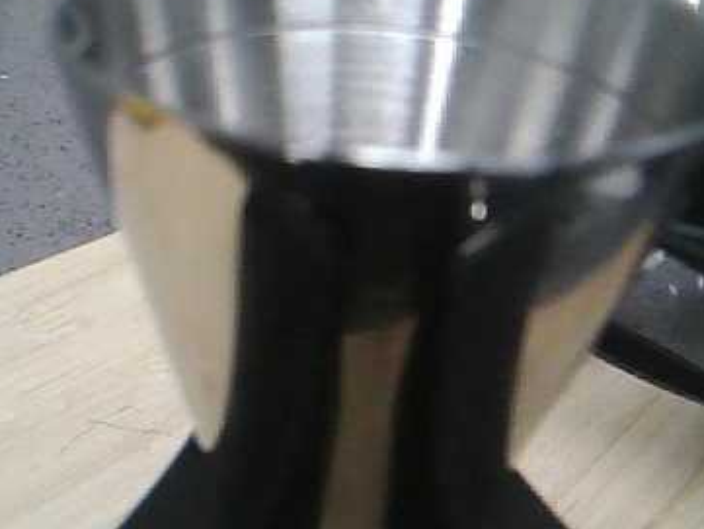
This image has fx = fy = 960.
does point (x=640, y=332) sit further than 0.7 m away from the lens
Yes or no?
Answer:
No.
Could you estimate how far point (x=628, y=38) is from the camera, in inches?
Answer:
I'd estimate 3 in.
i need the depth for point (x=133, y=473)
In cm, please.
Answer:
Point (x=133, y=473) sits about 22 cm away.
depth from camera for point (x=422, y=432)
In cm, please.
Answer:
It's 6 cm away.
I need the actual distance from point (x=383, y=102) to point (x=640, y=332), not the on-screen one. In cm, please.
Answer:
About 25 cm.
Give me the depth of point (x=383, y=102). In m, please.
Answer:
0.10 m, roughly.
